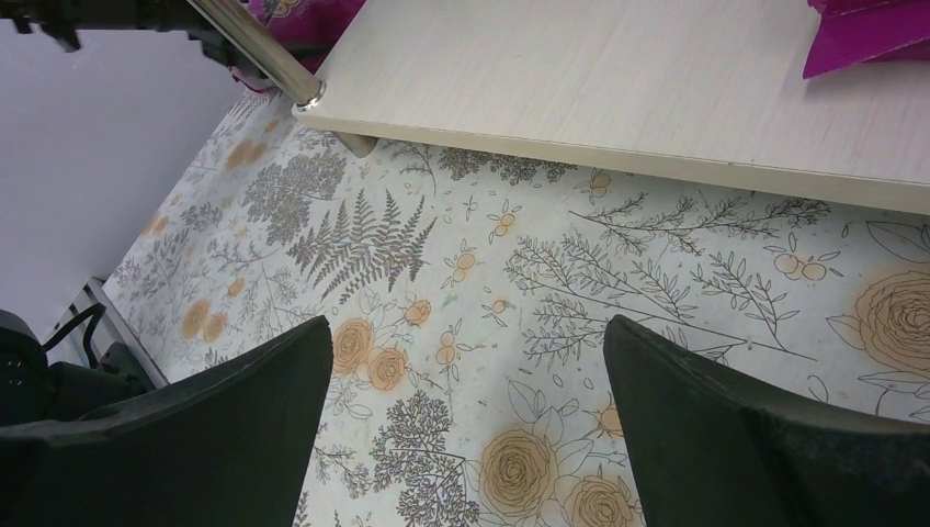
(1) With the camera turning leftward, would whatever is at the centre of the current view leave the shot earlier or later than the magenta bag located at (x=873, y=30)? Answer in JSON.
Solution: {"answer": "later"}
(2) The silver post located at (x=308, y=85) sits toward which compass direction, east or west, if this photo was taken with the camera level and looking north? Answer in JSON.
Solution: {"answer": "west"}
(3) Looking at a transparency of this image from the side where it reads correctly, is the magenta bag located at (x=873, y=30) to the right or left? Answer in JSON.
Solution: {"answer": "right"}
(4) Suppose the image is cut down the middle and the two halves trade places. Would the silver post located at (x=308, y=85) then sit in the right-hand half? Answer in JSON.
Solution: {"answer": "yes"}
